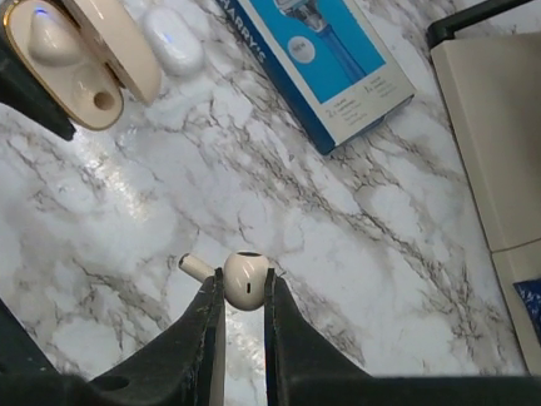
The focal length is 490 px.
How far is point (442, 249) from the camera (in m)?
0.510
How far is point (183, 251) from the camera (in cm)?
43.1
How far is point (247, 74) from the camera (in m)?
0.478
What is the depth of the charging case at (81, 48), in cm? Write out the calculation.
Physical size ≈ 4.0 cm
Edges: (42, 83), (126, 10)
Size in the image = √((126 − 42)² + (83 − 10)²) = 111 px
Distance = focal length × physical size ÷ size in the image = 490 × 4.0 ÷ 111 = 17.7 cm
